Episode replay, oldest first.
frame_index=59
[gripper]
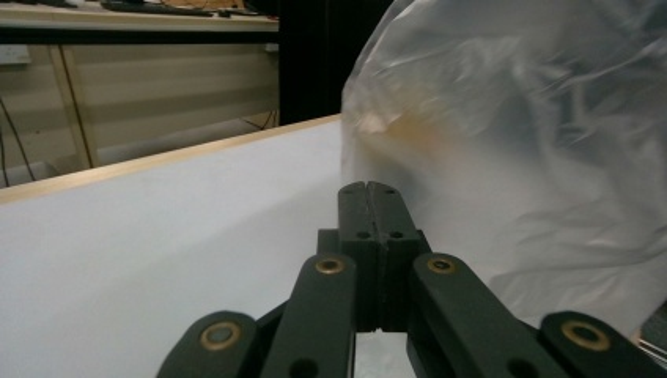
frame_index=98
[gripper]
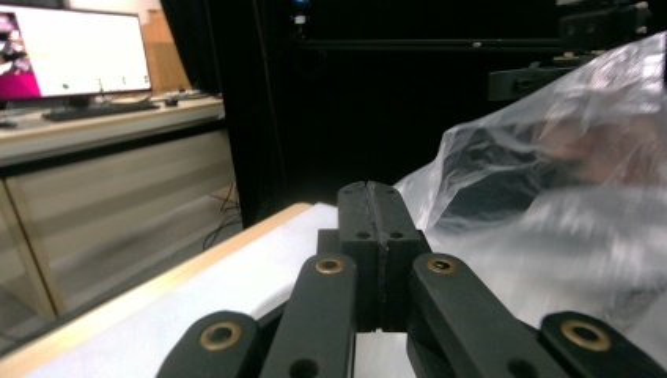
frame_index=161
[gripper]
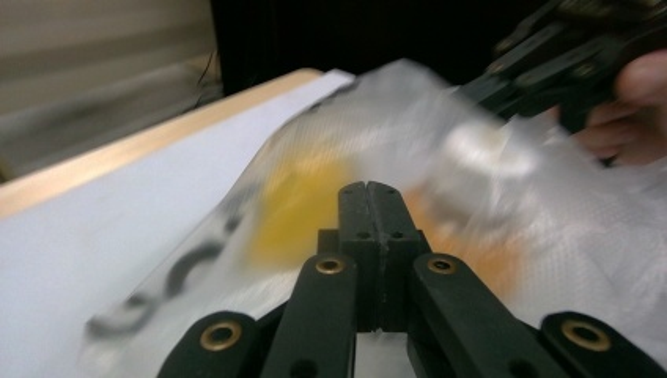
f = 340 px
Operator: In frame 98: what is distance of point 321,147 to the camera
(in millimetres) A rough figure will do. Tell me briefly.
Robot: In camera coordinates, point 321,147 has a depth of 1524 mm.
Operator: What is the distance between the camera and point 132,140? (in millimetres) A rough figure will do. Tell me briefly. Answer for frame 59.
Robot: By my estimate, point 132,140 is 1517 mm from the camera.
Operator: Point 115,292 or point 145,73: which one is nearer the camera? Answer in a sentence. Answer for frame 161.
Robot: Of point 115,292 and point 145,73, the one in front from the camera's view is point 115,292.
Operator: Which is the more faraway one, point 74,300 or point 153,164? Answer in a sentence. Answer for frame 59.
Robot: Checking point 74,300 against point 153,164, the farther from the camera turns out to be point 153,164.
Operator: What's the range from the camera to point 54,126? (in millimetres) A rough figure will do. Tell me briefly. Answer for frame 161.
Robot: Looking through the camera, point 54,126 is about 1373 mm away.
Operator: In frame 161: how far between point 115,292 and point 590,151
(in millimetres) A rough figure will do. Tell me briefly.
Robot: As the crow flies, point 115,292 to point 590,151 is 328 mm.
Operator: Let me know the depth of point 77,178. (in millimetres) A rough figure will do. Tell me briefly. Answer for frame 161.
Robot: The image puts point 77,178 at a depth of 324 mm.
